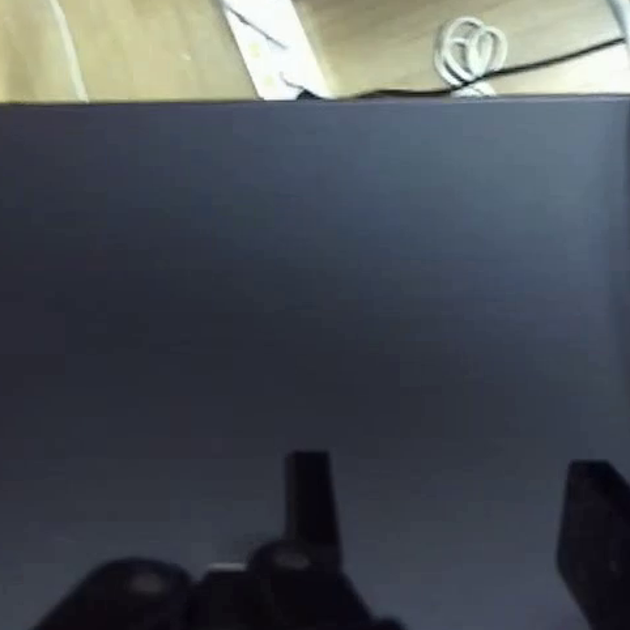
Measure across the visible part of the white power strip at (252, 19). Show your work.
Real size: about 8.3 cm
Opposite edges: (231, 28), (292, 3)
Apparent size = sqrt((292 - 231)^2 + (28 - 3)^2) = 66 px
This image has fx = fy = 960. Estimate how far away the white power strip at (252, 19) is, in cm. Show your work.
Distance from the camera = focal length * real size / apparent size = 960 * 8.3 / 66 = 120.7 cm
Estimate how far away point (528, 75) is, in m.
1.16
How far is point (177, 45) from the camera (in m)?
1.27
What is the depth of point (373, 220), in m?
0.48
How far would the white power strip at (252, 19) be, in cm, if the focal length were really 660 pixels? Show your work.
Distance from the camera = focal length * real size / apparent size = 660 * 8.3 / 66 = 83.0 cm
